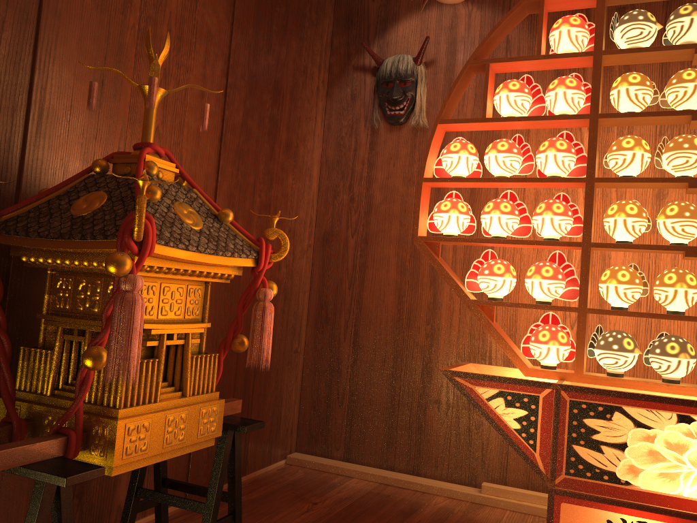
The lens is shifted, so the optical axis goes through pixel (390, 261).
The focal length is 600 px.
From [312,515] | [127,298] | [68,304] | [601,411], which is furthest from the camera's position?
[312,515]

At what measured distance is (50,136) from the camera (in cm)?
168

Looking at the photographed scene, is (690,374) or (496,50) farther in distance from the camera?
(496,50)

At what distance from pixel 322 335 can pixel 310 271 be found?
1.10 feet

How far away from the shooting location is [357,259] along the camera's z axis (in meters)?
3.02

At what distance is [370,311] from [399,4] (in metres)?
1.56

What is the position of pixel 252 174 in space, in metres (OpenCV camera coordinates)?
(-0.60, -0.37, 2.59)

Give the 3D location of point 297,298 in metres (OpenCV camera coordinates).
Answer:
(-0.46, 0.18, 2.99)

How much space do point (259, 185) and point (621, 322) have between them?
5.45 feet

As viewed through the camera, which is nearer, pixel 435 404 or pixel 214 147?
pixel 214 147

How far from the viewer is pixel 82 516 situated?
1.86 m

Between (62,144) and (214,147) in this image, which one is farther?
(214,147)

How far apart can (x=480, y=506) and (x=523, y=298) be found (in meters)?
0.91

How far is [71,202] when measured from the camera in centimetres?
148

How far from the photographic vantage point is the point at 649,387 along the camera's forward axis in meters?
1.91

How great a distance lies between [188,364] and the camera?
5.12ft

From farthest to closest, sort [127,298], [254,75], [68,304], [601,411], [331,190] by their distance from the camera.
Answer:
[331,190] > [254,75] > [601,411] > [68,304] > [127,298]

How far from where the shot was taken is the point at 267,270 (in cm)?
273

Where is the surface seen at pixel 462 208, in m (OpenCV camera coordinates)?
(0.26, -0.19, 2.20)

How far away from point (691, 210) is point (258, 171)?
5.61 feet

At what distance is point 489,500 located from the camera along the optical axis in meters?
2.55

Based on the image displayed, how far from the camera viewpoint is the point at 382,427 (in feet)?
9.49

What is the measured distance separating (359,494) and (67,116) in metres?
1.83
